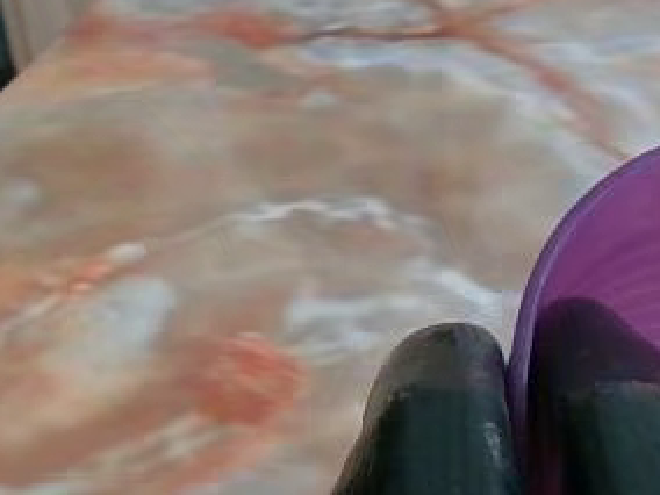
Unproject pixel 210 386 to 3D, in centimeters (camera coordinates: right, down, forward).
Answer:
(-3.8, 4.6, 31.7)

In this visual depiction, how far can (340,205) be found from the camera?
404mm

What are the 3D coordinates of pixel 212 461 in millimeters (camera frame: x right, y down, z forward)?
(-35, 65, 290)

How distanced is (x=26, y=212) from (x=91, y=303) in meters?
0.069

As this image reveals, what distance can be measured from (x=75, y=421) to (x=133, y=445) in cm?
2.2

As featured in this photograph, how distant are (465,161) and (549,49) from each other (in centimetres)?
14.5

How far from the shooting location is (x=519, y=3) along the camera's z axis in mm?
600

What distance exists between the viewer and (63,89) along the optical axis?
489mm

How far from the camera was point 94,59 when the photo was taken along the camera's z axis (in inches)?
20.38

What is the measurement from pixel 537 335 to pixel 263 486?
0.672ft

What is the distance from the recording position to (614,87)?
1.656ft

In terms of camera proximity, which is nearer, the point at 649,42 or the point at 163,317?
the point at 163,317

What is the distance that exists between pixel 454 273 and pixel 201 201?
11.2 cm

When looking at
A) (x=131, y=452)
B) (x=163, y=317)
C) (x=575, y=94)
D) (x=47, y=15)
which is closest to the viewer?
(x=131, y=452)

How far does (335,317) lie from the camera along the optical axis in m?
0.345

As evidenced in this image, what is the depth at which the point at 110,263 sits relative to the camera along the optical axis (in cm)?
37.1

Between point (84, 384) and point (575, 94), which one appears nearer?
point (84, 384)

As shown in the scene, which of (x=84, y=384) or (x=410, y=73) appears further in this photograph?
(x=410, y=73)

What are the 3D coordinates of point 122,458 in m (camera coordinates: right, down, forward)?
(-0.061, 0.064, 0.291)

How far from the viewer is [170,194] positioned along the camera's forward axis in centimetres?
41.1

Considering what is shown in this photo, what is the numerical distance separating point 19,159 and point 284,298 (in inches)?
6.02

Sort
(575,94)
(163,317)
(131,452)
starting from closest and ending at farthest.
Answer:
(131,452) → (163,317) → (575,94)

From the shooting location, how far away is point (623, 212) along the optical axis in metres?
0.117
